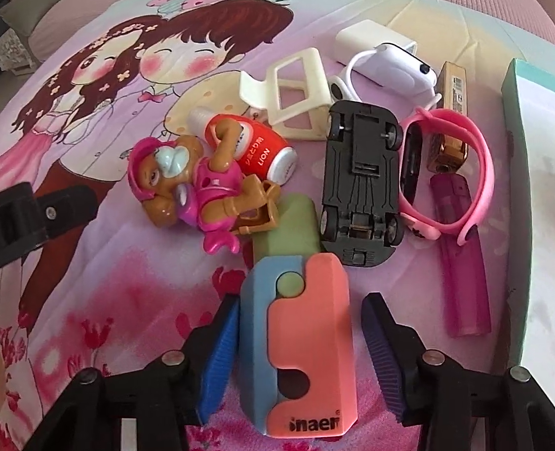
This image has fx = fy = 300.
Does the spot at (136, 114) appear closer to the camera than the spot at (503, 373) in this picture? No.
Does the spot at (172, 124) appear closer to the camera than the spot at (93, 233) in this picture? No.
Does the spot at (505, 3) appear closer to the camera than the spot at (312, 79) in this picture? No.
